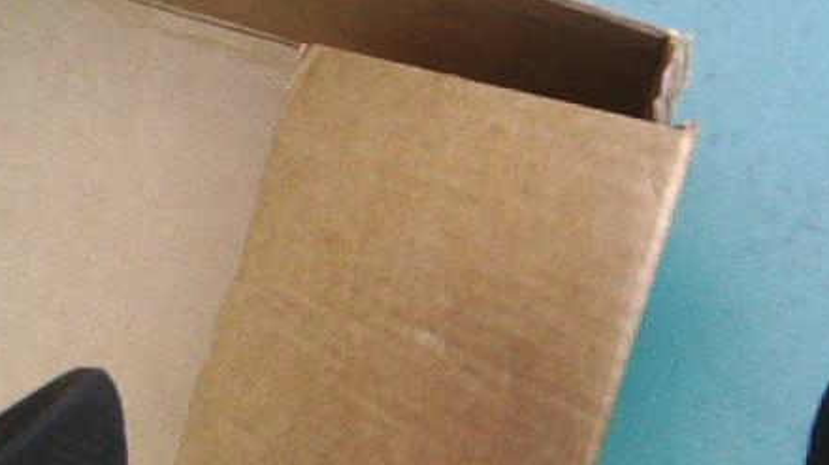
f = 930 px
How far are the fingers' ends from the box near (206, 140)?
17.3 cm
